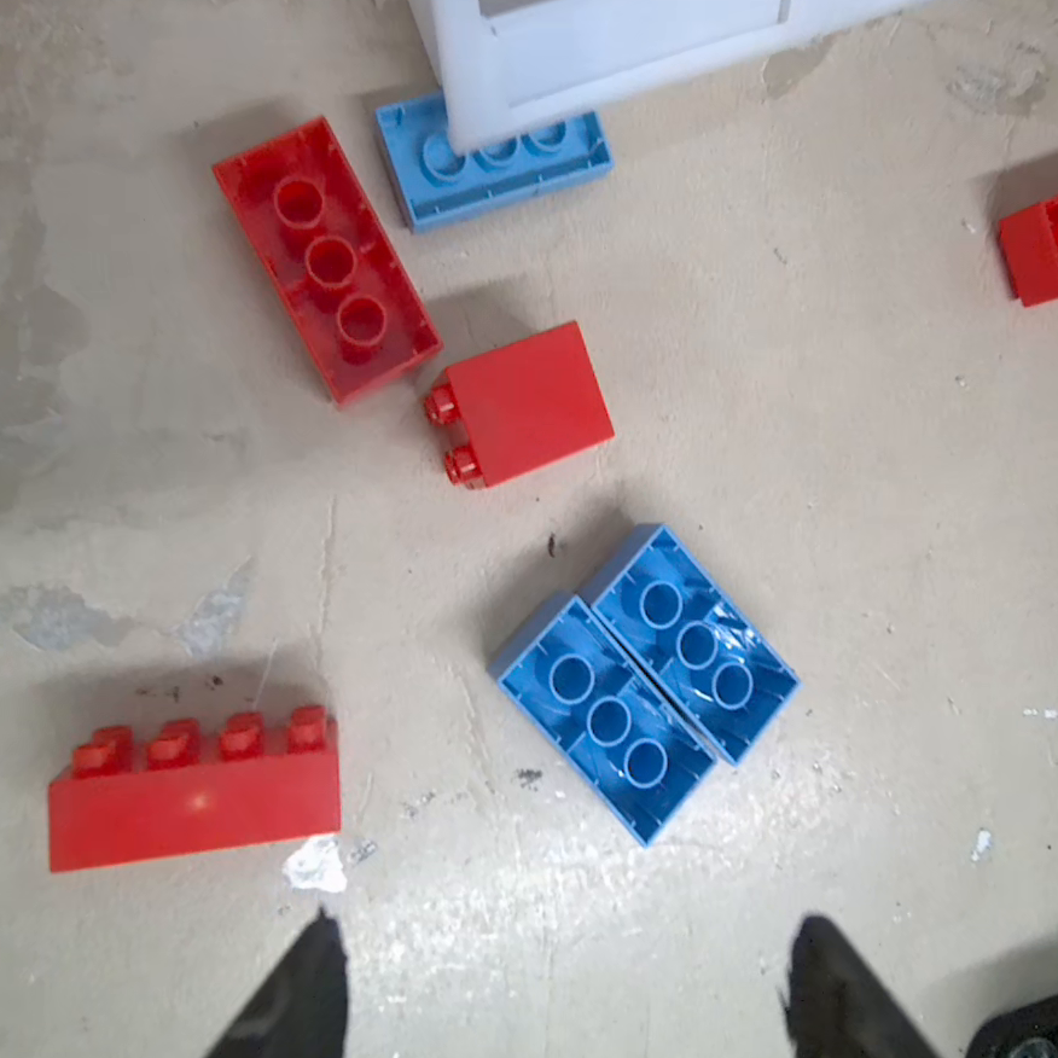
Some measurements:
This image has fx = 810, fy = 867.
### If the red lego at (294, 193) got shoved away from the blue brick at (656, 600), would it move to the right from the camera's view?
no

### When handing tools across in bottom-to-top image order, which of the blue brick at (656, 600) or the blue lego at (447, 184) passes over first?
the blue brick

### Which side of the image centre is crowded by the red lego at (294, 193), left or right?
left

